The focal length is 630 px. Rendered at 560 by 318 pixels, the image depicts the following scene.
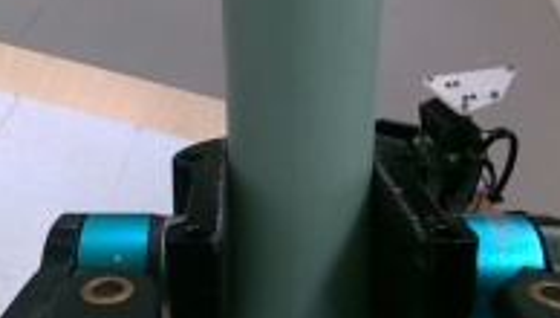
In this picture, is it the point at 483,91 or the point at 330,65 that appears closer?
the point at 330,65

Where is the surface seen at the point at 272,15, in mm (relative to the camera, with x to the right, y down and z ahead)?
(-1, -19, 85)

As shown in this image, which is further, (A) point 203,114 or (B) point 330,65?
(A) point 203,114

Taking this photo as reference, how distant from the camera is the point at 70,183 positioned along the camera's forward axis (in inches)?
21.92

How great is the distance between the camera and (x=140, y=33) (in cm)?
190.4

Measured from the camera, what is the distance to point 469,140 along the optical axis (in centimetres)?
48.6

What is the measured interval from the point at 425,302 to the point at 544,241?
0.065ft

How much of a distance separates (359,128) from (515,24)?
2.968 m

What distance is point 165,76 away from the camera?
1.771m

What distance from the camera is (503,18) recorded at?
284.0 cm

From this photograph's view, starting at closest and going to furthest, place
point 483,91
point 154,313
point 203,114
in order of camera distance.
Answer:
1. point 154,313
2. point 483,91
3. point 203,114

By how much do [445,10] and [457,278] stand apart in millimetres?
2812

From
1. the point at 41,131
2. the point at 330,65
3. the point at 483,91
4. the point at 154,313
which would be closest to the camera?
the point at 154,313

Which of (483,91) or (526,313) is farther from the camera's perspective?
(483,91)

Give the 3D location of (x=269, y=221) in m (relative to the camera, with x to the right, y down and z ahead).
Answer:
(-0.002, 0.009, 0.091)

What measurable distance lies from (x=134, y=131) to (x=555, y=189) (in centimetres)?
163.9

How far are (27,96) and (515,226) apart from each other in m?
0.615

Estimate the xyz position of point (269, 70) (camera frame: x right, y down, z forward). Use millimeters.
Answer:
(-2, -12, 87)

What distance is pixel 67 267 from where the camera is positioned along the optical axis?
0.079m

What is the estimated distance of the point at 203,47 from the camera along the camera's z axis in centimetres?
194.6

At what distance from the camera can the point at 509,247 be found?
0.273ft

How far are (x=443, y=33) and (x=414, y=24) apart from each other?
0.123 meters

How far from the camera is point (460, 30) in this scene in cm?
262.1
